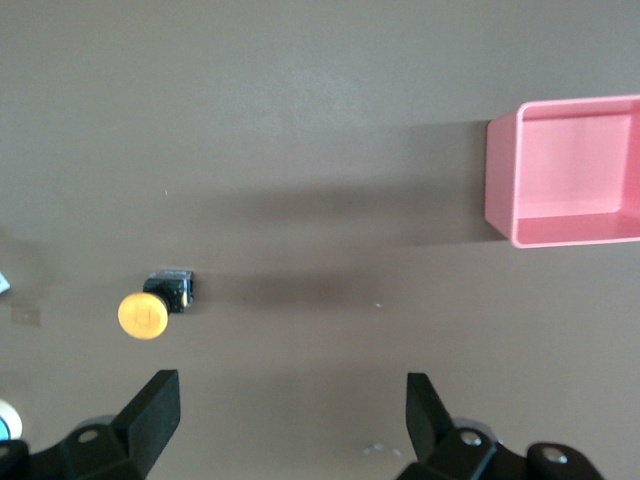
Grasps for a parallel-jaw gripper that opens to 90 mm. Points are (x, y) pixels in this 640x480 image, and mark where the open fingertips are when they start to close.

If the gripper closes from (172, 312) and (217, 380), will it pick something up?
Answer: No

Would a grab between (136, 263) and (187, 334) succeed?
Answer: Yes

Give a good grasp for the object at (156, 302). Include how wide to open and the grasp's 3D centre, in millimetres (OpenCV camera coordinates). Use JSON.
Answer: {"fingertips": [[130, 277], [183, 326]], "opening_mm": 60, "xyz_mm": [-142, 52, 332]}

